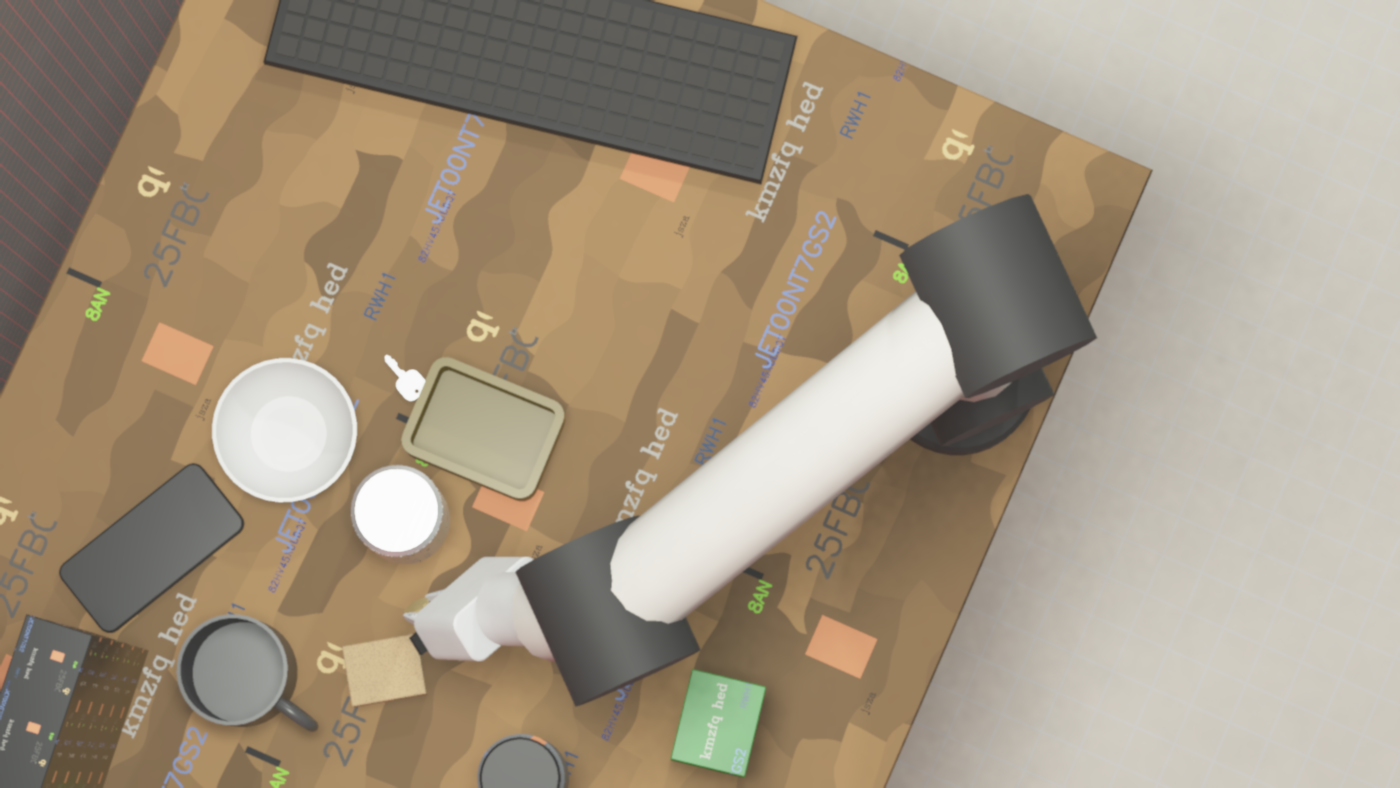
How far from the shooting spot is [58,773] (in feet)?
9.15

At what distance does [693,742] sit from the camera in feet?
9.56

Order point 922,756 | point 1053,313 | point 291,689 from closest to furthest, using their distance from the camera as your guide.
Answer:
point 1053,313 < point 291,689 < point 922,756

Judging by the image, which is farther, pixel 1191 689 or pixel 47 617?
pixel 1191 689

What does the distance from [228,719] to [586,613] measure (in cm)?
51.7

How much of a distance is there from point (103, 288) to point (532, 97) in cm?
39.6

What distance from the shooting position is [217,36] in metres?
3.10

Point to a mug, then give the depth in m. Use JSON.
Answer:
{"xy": [240, 673], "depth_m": 3.038}

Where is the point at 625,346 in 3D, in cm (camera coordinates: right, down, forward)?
(-6.3, -4.0, 307.5)

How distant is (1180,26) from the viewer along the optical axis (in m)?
3.92

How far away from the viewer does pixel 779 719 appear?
9.979 ft

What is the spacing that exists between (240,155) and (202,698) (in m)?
0.46

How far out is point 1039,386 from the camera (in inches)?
114.39

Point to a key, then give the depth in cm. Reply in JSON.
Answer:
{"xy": [407, 380], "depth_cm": 306.7}

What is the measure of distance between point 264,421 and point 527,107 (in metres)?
0.34

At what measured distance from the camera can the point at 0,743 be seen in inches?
107.83

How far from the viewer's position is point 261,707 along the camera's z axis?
3035 millimetres

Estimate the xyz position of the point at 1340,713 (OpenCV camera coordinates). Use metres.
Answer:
(0.674, 0.336, 3.838)

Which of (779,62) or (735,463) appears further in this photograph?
(779,62)
